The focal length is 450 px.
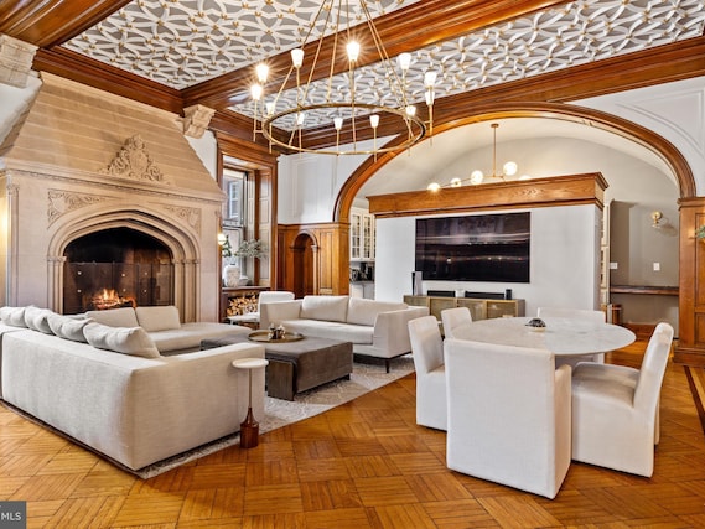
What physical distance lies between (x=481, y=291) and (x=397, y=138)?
9.32 feet

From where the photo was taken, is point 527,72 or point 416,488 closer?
point 416,488

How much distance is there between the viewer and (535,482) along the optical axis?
2356 millimetres

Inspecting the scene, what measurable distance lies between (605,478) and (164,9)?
17.3ft

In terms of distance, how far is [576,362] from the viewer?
12.3ft

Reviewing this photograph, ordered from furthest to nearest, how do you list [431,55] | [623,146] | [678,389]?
[623,146], [431,55], [678,389]

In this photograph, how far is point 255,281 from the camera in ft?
28.1

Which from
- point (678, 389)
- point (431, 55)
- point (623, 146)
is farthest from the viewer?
point (623, 146)

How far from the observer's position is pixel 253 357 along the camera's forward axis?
124 inches

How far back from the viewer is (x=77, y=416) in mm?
2745

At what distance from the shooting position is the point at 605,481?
2.56m

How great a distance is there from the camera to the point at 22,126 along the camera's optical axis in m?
4.77

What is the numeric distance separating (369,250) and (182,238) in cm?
497

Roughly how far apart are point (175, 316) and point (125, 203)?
5.14 feet

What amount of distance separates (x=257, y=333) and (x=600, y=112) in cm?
509

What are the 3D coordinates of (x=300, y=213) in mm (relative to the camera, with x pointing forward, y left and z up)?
(8860, 1024, 993)

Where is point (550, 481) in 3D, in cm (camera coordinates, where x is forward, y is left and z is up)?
(232, -99, -109)

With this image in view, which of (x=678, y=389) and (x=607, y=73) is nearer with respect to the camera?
(x=678, y=389)

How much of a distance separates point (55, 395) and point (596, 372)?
11.8 ft

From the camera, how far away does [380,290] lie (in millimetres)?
8069

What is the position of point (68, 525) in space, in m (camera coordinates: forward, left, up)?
(2.00, 1.28, -1.17)

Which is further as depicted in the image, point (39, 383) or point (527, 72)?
point (527, 72)

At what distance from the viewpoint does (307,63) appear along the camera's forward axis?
209 inches
